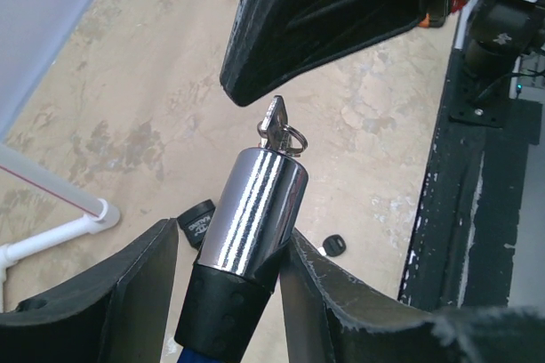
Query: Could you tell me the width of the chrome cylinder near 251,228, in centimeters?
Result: Approximately 2.3 cm.
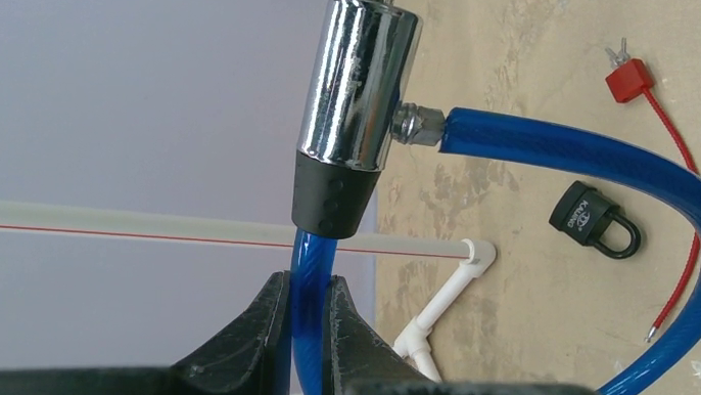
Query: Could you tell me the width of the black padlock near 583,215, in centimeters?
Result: Approximately 5.1 cm.
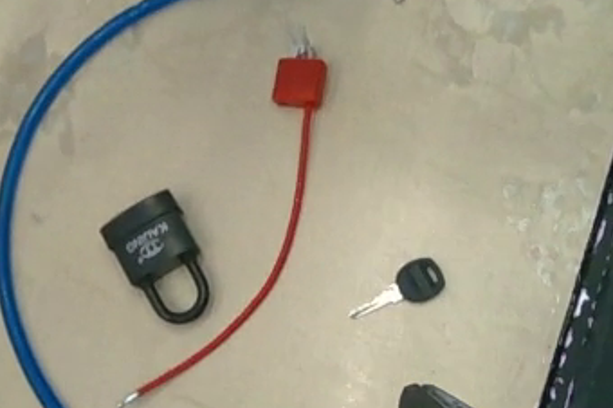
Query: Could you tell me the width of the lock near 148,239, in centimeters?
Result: Approximately 5.1 cm.
